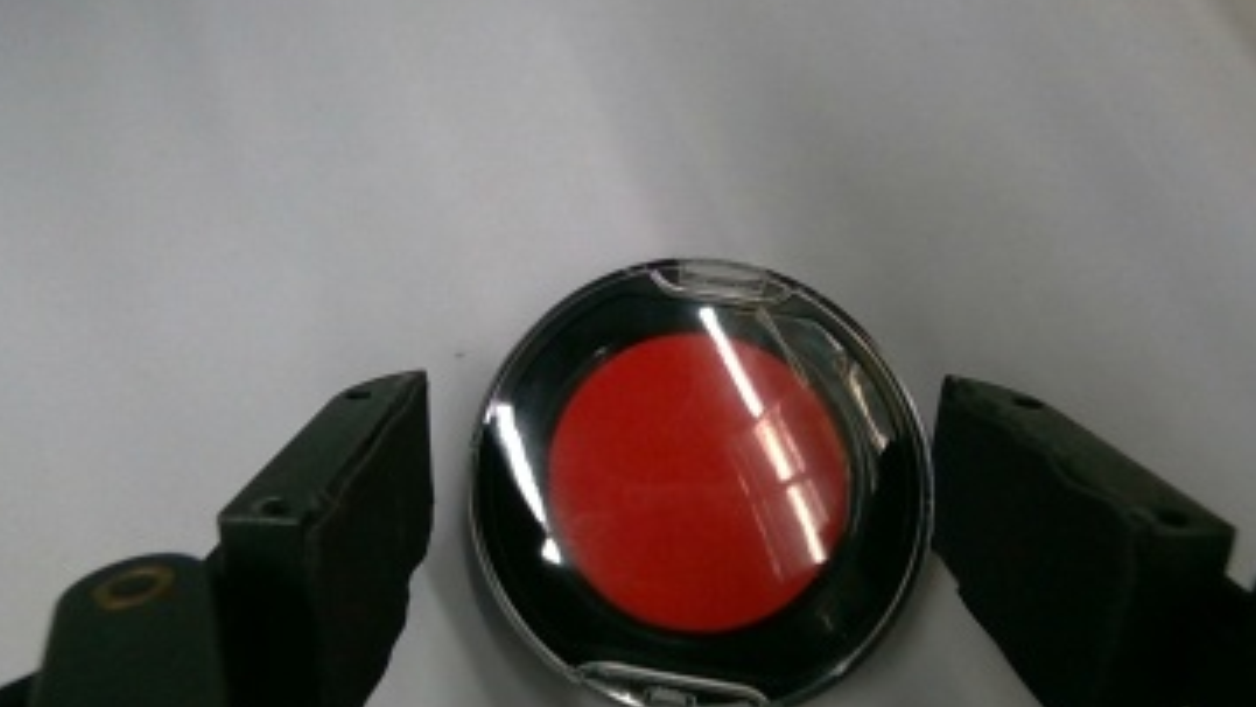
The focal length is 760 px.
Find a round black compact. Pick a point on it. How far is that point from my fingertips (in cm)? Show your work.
Where the fingertips would meet: at (664, 408), depth ≈ 11.2 cm
Round black compact: at (701, 484), depth ≈ 10.5 cm
Forward = object depth − fingertip depth = 10.5 − 11.2 = -0.7 cm
Right of the fingertips ≈ 0.5 cm
Down from the fingertips ≈ 1.0 cm
Straight-line distance = √(forward² + right² + down²) = √((-0.7)² + 0.5² + 1.0²) = 1.3 cm
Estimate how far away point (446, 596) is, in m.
0.11
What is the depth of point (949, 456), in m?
0.09
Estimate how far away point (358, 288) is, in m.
0.12
